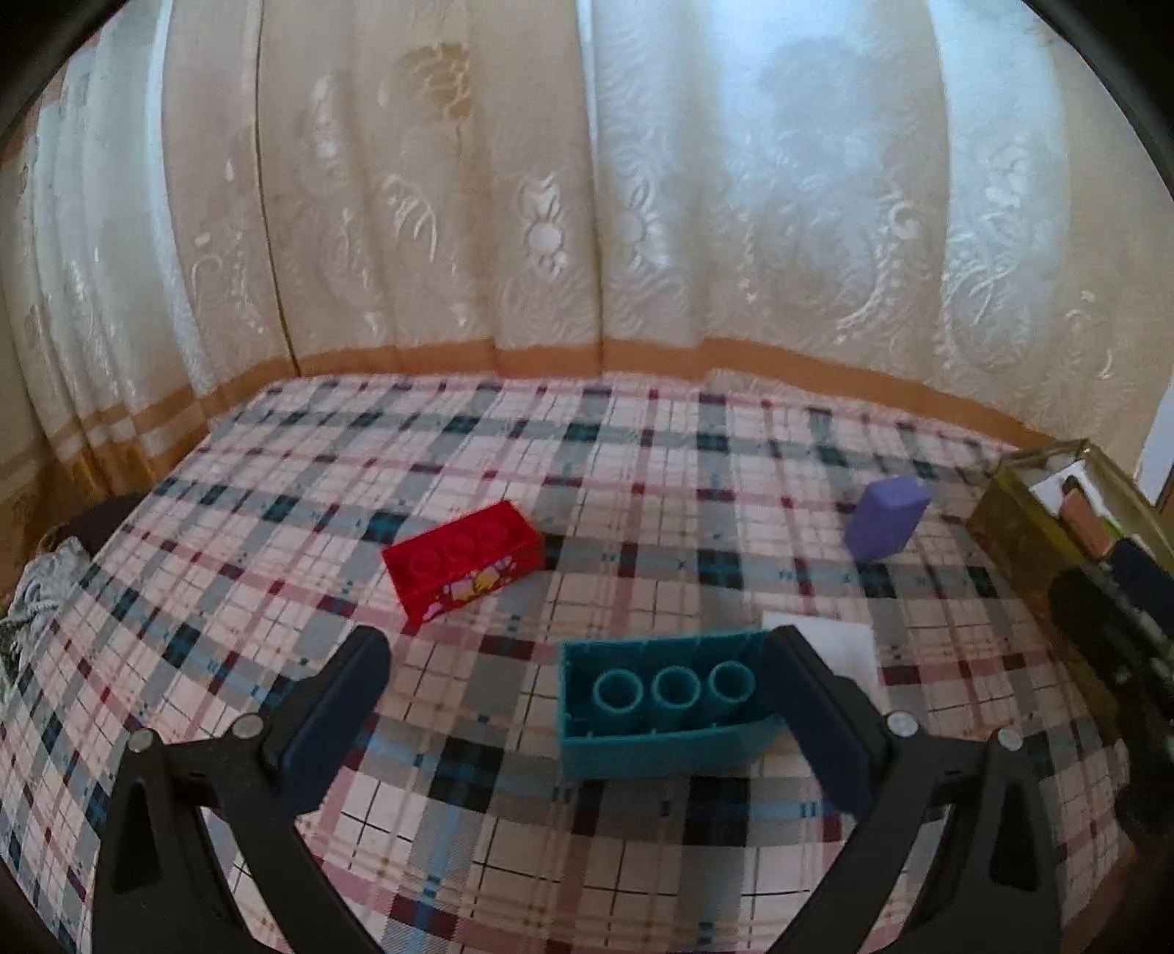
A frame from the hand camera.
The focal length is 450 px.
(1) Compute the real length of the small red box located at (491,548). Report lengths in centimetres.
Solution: 6.3 centimetres
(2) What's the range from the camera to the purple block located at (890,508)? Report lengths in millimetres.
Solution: 172 millimetres
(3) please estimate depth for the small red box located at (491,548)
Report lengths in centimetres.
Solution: 18.4 centimetres
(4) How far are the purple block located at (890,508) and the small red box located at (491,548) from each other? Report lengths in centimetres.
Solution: 18.3 centimetres
